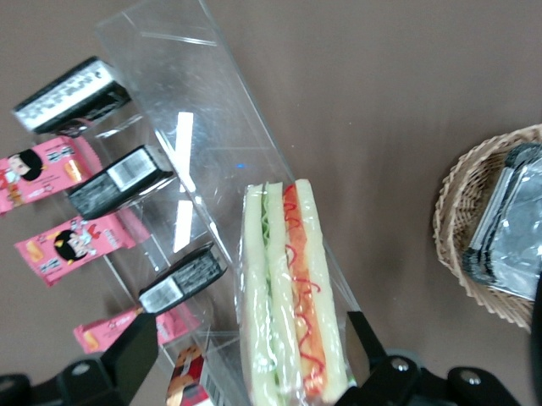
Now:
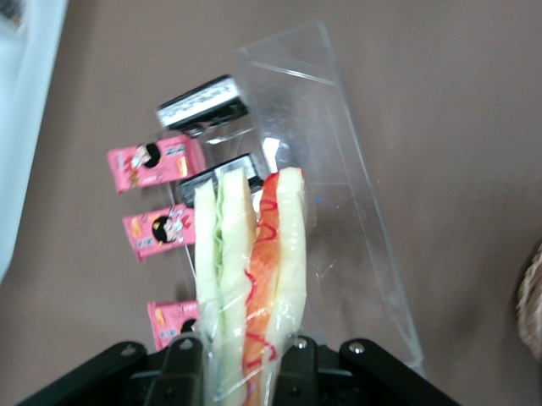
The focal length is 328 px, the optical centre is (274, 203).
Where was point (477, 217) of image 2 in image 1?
[387, 163]
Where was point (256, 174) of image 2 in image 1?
[156, 167]
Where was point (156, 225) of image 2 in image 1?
[58, 243]
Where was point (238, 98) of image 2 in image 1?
[114, 84]
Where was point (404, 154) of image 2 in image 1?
[311, 113]
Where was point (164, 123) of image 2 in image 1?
[29, 127]
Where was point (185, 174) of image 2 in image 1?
[80, 179]
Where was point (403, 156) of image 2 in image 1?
[310, 115]
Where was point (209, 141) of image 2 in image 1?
[100, 135]
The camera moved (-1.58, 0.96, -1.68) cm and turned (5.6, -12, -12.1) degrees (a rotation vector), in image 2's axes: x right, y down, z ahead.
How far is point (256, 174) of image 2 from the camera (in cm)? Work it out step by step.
Same point in image 1: (156, 167)
Lens distortion: small
Without the rotation = (156, 167) rotated by (-5.6, 12, 12.1) degrees = (236, 184)
Parallax in x = 236 - 256 = -20 px
Pixels from centre = 236 - 274 = -38 px
Depth = (focal length * move right - pixels from centre * move ahead) / parallax = (328 * (-1.58) - (-38) * (-1.68)) / (-20) = (-518.24 - 63.84) / (-20) = -582.08 / (-20) = 29.1 cm
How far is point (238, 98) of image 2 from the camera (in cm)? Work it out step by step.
Same point in image 1: (114, 84)
Lens distortion: small
Without the rotation = (114, 84) rotated by (-5.6, 12, 12.1) degrees = (217, 105)
Parallax in x = 217 - 238 = -21 px
Pixels from centre = 217 - 274 = -57 px
Depth = (focal length * move right - pixels from centre * move ahead) / parallax = (328 * (-1.58) - (-57) * (-1.68)) / (-21) = (-518.24 - 95.76) / (-21) = -614 / (-21) = 29.2 cm
